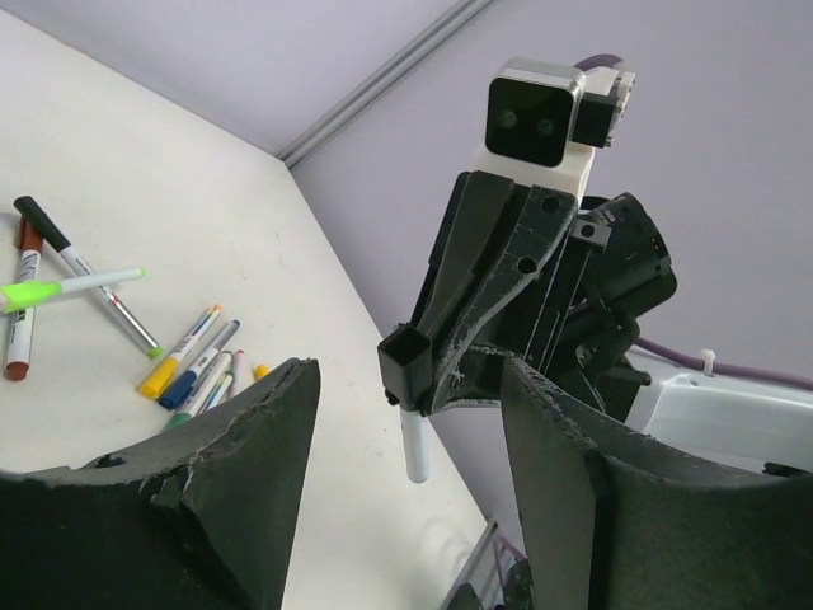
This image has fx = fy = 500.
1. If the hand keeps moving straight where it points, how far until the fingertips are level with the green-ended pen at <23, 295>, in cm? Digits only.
11.3
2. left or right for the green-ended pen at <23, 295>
left
